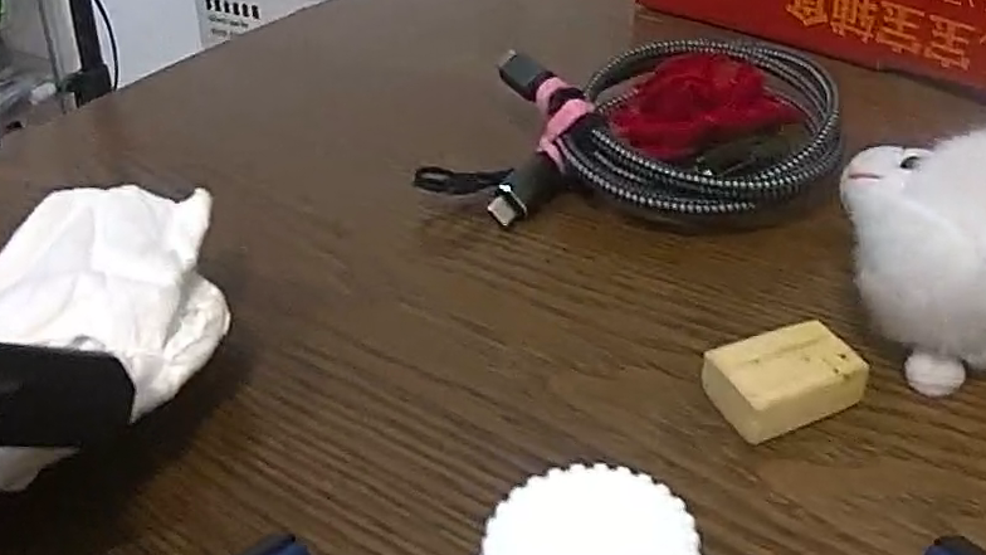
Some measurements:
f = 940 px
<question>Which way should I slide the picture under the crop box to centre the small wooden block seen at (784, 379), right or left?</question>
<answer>left</answer>
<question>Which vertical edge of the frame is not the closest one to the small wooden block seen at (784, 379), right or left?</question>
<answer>left</answer>
